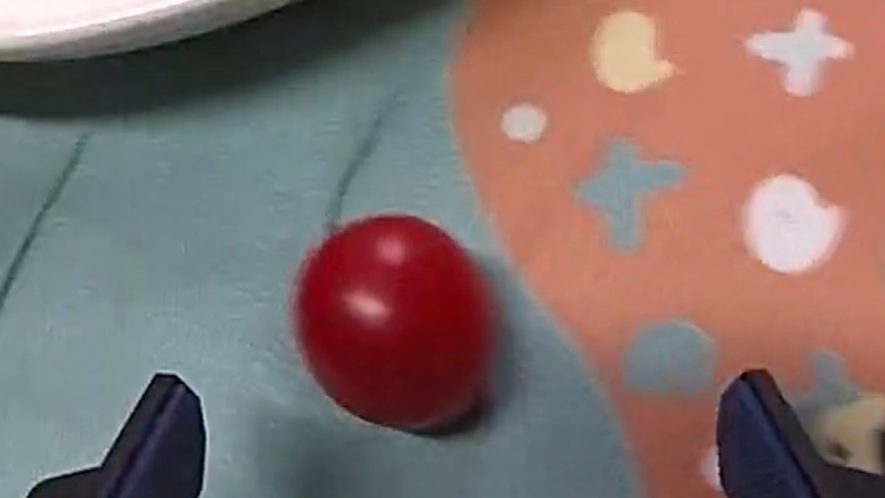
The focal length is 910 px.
Q: What distance is the glossy red fruit at pixel column 391, row 307 from the camera at?
A: 12.5 centimeters
B: 7.3 centimeters
A: A
Q: Set the gripper width for the glossy red fruit at pixel column 391, row 307: how wide is it?
A: 10.2 centimeters
B: 5.4 centimeters
C: 19.1 centimeters
D: 2.9 centimeters
A: D
